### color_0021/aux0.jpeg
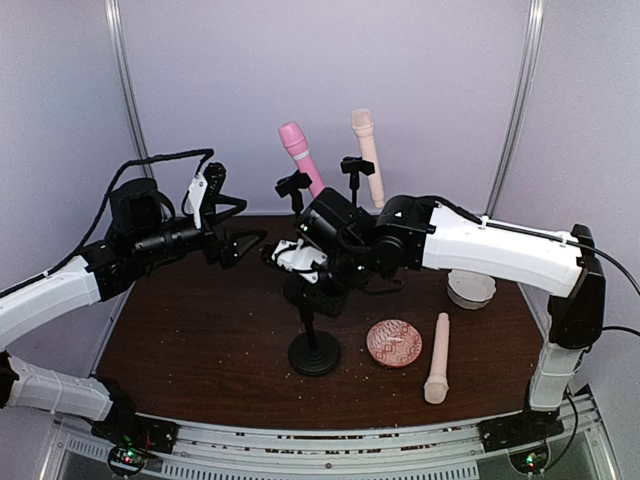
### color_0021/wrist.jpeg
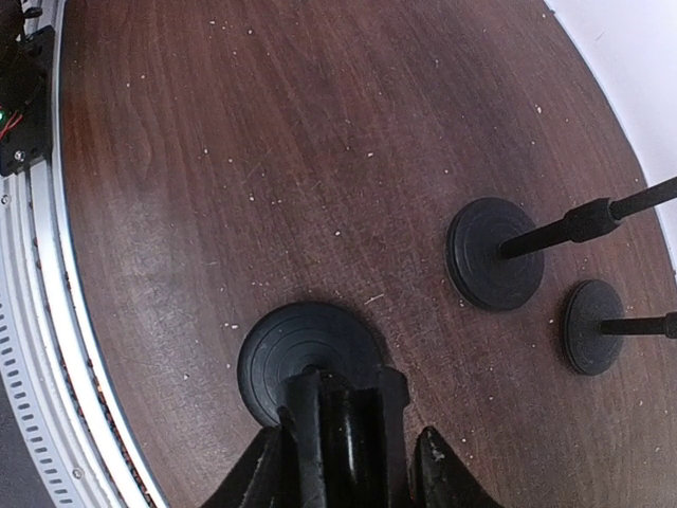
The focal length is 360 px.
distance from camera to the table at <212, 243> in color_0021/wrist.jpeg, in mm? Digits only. 284
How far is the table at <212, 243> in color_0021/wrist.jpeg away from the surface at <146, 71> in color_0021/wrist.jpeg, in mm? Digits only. 202
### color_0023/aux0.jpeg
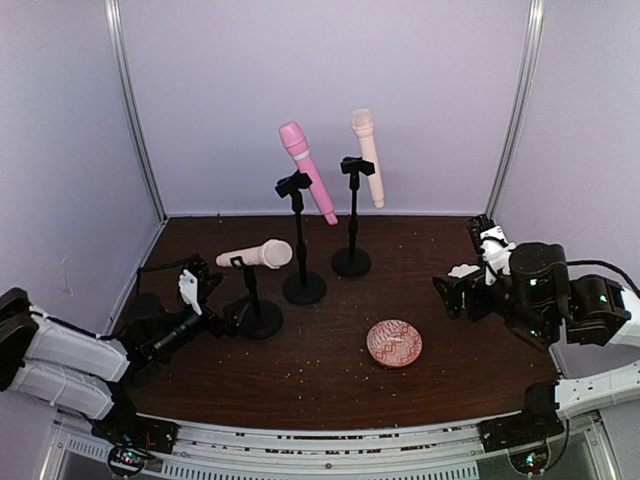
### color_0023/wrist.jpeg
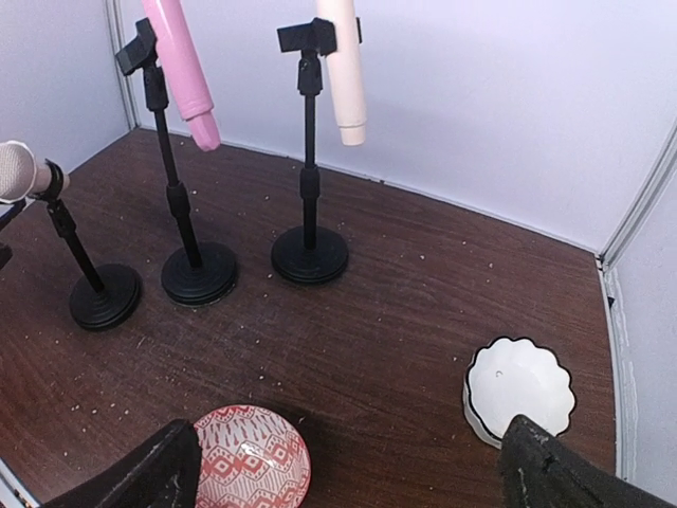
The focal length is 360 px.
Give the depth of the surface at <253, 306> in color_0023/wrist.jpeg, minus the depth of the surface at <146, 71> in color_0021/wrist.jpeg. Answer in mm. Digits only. 147
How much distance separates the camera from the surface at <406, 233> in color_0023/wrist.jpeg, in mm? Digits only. 569
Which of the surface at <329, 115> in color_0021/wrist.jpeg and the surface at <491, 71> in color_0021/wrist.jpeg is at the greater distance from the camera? surface at <491, 71> in color_0021/wrist.jpeg
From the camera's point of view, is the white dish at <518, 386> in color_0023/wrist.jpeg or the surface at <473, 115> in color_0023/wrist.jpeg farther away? surface at <473, 115> in color_0023/wrist.jpeg
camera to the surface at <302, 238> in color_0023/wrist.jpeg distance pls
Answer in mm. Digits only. 516
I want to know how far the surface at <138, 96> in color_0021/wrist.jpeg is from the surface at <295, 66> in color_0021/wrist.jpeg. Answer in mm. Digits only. 162
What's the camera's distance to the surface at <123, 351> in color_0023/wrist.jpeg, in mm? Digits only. 374
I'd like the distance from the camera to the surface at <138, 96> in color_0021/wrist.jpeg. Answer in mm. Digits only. 293
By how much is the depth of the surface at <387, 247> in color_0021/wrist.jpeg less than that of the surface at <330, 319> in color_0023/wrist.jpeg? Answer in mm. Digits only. 132
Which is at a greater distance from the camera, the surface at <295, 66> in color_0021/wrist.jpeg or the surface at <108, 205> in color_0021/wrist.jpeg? surface at <295, 66> in color_0021/wrist.jpeg
